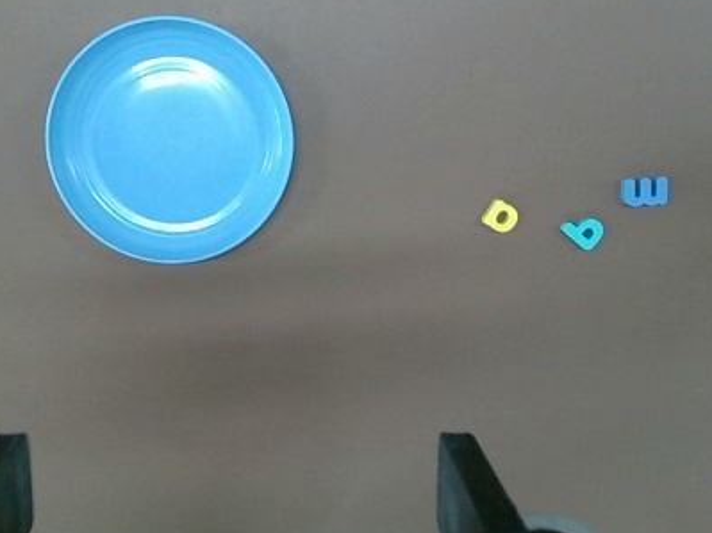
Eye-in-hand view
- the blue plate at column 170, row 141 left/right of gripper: left
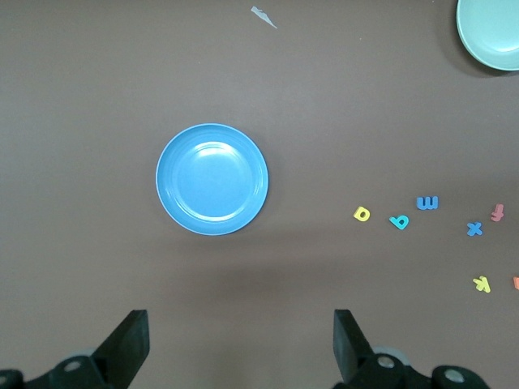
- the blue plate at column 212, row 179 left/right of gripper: left
